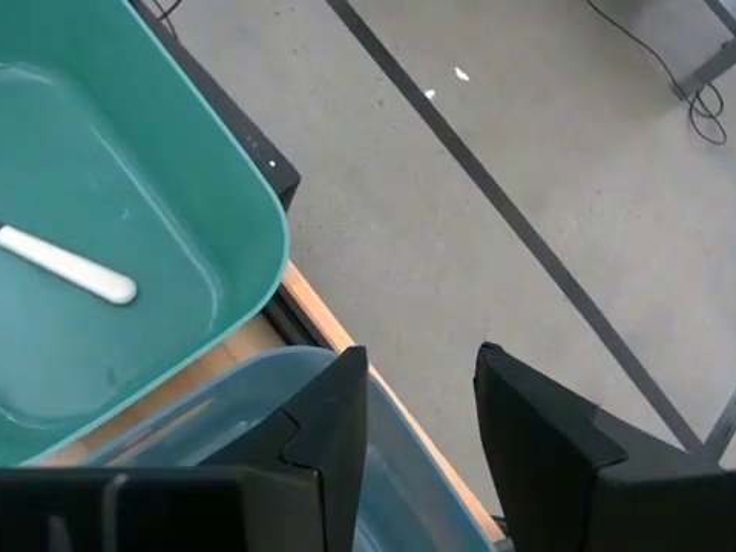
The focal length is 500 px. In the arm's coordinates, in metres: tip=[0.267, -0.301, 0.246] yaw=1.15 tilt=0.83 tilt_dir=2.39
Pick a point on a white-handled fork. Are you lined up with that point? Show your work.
White-handled fork: pixel (54, 264)
Spot straight below the gripper: (266, 451)
Error right in the image ≈ -0.142 m
Error up in the image ≈ 0.103 m
Image right, in the arm's axes = (cos(yaw), sin(yaw)) = (cos(1.15), sin(1.15)) = (0.408, 0.913)
Image up, in the arm's axes = (-sin(yaw), cos(yaw)) = (-0.913, 0.408)
Move = error right × image right + error up × image up = -0.142 × (0.408, 0.913) + 0.103 × (-0.913, 0.408) = (-0.152, -0.088) m
Target = tip + move = (0.267, -0.301) + (-0.152, -0.088) = (0.115, -0.389) m
Length of the move = √((-0.152)² + (-0.088)²) = 0.176 m
Lined up (within 0.02 m)? 0.176 ≥ 0.02, so no
